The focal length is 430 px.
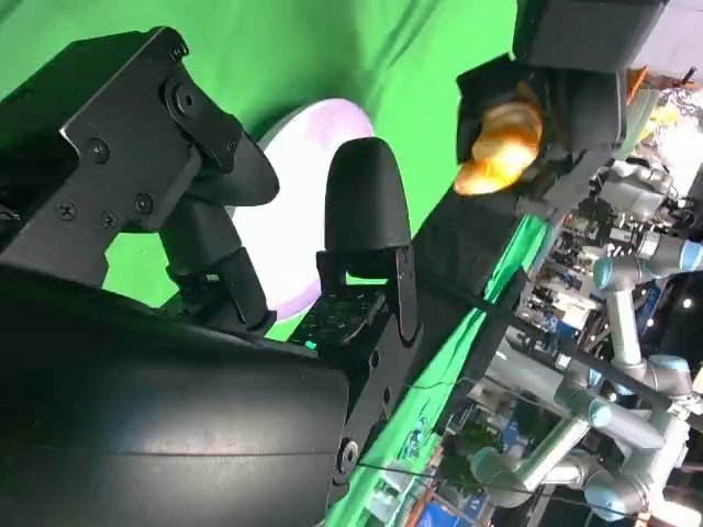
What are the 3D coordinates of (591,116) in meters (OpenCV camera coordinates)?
(0.105, -0.066, 0.186)

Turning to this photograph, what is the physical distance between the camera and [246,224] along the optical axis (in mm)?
275

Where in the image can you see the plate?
(302, 210)

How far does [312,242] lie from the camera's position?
35.1 centimetres

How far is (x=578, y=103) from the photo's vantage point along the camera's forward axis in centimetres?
18.5

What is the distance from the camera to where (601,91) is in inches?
7.04

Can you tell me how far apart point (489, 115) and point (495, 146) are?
17 millimetres

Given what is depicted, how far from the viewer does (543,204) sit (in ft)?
0.759

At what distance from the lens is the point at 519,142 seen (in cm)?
21.1

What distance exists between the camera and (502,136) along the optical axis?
0.212m

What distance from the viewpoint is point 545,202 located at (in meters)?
0.230

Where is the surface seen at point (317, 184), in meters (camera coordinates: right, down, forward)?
(-0.026, -0.064, 0.331)
